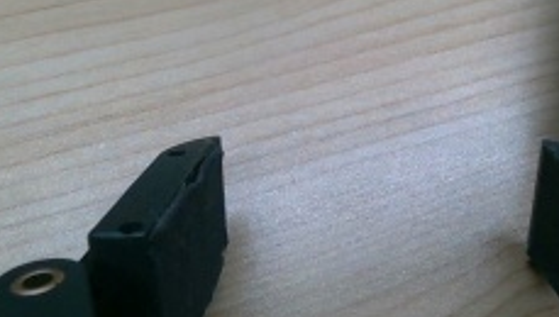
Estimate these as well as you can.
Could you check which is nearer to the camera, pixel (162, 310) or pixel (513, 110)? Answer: pixel (162, 310)
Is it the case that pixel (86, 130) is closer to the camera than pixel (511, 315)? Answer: no
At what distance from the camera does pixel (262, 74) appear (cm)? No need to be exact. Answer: 13 cm
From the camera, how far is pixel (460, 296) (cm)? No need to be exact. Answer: 10 cm
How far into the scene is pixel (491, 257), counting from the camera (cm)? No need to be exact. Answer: 10 cm
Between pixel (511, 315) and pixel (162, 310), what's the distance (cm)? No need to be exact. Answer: 7 cm
